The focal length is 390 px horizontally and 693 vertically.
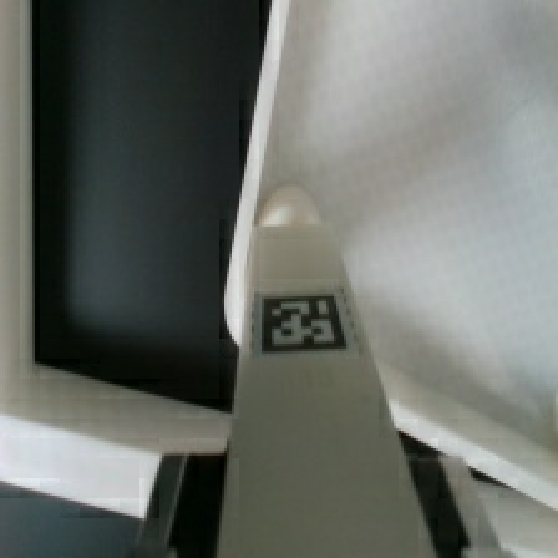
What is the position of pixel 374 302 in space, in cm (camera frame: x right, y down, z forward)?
(4.7, 0.8, 19.9)

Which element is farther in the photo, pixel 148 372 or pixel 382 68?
pixel 148 372

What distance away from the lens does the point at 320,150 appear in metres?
0.19

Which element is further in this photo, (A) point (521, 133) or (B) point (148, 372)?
(B) point (148, 372)

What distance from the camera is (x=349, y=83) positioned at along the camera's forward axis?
18.1 centimetres

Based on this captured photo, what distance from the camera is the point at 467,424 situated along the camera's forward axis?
8.08 inches

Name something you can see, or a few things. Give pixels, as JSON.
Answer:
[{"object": "square tag", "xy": [305, 320]}]

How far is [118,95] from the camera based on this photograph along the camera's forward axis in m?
0.18

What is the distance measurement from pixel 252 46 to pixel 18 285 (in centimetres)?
12.8

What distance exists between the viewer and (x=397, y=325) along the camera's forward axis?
201 millimetres

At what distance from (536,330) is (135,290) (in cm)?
20.6

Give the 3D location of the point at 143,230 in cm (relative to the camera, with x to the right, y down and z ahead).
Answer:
(-6.9, -1.2, 19.6)

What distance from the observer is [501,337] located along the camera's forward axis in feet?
0.67

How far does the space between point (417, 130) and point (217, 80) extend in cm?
9.4

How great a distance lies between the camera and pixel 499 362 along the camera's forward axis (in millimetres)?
205

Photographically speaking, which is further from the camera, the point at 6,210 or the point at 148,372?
the point at 148,372

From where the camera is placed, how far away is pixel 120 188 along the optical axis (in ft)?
0.63

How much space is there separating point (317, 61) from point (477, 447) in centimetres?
13.5
